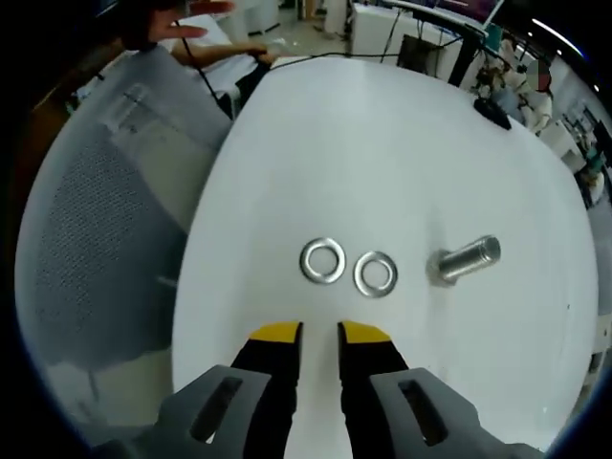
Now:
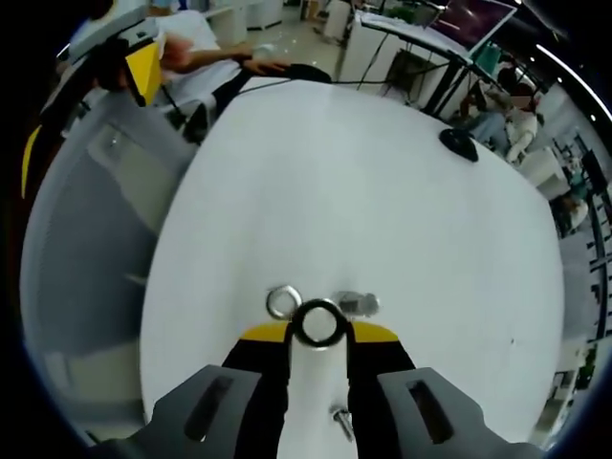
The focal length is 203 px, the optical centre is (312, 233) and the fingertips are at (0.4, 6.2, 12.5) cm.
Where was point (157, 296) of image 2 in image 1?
[188, 298]
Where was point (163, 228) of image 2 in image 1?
[195, 214]
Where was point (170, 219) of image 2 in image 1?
[204, 200]
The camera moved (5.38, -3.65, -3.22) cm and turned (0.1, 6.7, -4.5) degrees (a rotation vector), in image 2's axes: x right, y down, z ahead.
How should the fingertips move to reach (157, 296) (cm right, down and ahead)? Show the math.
Same point in image 1: (188, 298)
Lens distortion: too large to triangulate
Estimated depth ≈ 17.1 cm
Right of the camera ≈ -17.6 cm
Down from the camera ≈ 7.2 cm
Offset = (right, down, depth) - fingertips = (-17.6, 7.2, 17.1) - (0.4, 6.2, 12.5) = (-18.0, 1.0, 4.6) cm
Between the fingers? no
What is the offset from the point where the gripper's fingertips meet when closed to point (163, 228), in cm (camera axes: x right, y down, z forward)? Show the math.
Same point in image 1: (195, 214)
Lens distortion: too large to triangulate
Estimated depth ≈ 19.9 cm
Right of the camera ≈ -18.4 cm
Down from the camera ≈ -0.7 cm
Offset = (right, down, depth) - fingertips = (-18.4, -0.7, 19.9) - (0.4, 6.2, 12.5) = (-18.8, -6.9, 7.4) cm
Between the fingers? no
